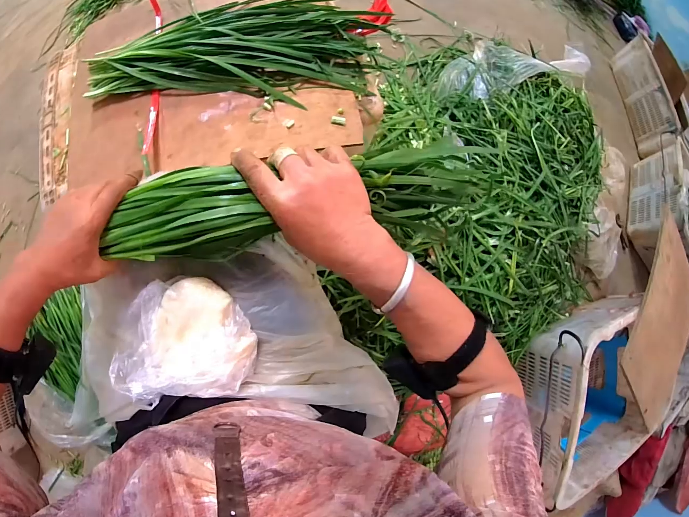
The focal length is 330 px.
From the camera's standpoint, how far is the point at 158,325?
302 millimetres

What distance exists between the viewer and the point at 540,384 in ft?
2.288

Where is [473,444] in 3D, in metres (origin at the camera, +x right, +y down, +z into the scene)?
(0.111, 0.147, 0.219)

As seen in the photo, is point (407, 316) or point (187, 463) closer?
point (187, 463)

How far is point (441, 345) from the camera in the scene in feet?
0.904

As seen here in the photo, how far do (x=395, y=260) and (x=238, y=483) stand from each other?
208 mm

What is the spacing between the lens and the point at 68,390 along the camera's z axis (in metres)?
0.541

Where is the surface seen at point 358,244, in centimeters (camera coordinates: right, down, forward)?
(1.1, -1.1, 25.9)

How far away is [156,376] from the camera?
0.280m

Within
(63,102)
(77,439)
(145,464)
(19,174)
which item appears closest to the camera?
(145,464)

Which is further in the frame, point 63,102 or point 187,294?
point 63,102

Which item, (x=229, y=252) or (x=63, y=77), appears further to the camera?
(x=63, y=77)

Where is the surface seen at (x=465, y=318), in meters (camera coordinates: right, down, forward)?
(0.113, 0.054, 0.283)

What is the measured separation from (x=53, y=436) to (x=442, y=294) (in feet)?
2.680

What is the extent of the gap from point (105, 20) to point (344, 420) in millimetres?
799

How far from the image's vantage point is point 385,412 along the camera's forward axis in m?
0.432

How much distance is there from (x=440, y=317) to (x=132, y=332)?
317 millimetres

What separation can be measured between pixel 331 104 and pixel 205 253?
28.0cm

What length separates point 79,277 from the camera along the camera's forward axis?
0.777ft

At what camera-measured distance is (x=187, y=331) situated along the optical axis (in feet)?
0.997

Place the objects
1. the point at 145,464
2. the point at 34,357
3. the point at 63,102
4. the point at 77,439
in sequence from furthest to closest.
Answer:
the point at 77,439, the point at 63,102, the point at 34,357, the point at 145,464

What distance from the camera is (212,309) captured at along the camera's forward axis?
31.0 cm

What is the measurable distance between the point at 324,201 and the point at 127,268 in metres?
0.237
